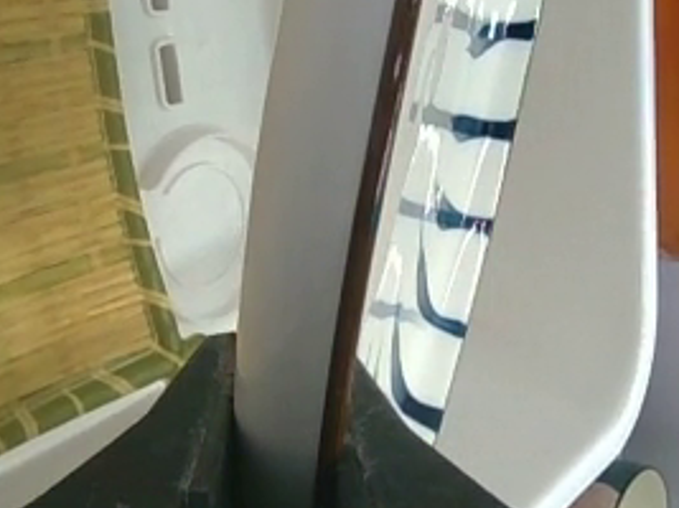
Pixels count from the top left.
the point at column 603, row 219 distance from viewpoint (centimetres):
33.2
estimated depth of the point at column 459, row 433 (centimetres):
32.2
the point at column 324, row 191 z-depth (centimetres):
9.1
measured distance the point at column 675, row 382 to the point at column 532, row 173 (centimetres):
52.6
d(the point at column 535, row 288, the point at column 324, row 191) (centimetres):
26.7
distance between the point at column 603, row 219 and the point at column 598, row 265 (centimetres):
1.6
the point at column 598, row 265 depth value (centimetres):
33.6
